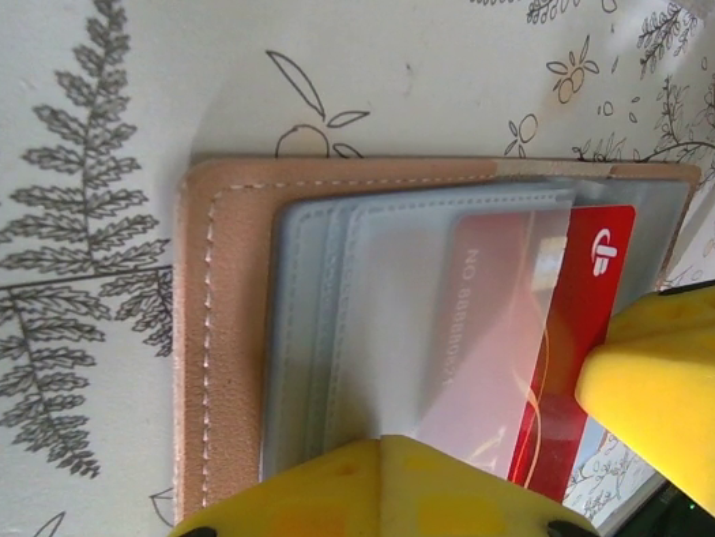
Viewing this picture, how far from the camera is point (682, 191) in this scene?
0.15 meters

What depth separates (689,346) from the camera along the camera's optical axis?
4.38 inches

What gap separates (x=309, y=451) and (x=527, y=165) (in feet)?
0.23

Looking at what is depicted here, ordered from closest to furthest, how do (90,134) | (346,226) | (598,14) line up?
1. (90,134)
2. (346,226)
3. (598,14)

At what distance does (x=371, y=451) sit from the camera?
0.08 m

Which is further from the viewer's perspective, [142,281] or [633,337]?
[633,337]

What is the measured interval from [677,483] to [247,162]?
0.11m

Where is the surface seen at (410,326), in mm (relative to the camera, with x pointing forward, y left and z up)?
(89, -9, -10)

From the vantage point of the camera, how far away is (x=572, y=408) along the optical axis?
0.430 feet

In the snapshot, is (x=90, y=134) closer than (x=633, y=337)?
Yes

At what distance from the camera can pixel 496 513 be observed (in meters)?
0.07

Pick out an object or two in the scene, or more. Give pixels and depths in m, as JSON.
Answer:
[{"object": "red plastic credit card", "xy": [597, 285], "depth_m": 0.117}, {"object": "salmon-pink folding card holder", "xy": [224, 350], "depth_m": 0.073}]

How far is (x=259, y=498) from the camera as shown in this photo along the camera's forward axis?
71mm

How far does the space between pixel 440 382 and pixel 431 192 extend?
3.7cm

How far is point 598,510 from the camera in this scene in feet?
0.88

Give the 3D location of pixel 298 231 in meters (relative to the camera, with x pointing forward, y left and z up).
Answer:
(0.071, 0.008, 0.005)

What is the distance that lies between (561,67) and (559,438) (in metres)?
0.09

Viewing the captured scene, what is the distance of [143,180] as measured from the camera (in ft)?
0.20
